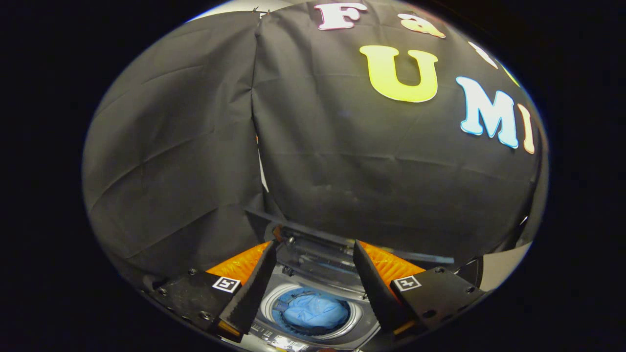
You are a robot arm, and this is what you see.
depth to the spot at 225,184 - 575mm
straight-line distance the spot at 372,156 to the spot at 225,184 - 618mm
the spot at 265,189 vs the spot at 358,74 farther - the spot at 265,189
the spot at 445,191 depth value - 518mm
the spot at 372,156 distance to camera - 601mm
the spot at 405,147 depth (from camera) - 542mm
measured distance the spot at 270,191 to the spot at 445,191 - 830mm
